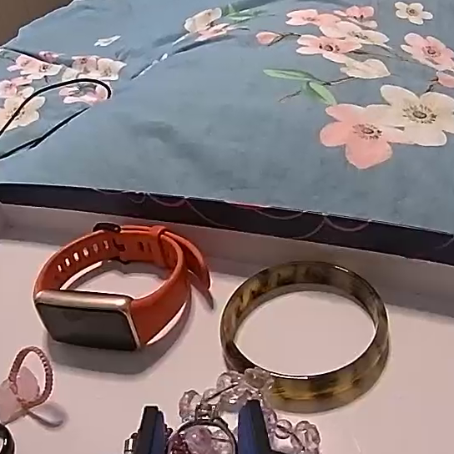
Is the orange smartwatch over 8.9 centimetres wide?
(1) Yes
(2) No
2
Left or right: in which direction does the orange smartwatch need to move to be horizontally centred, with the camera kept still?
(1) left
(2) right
2
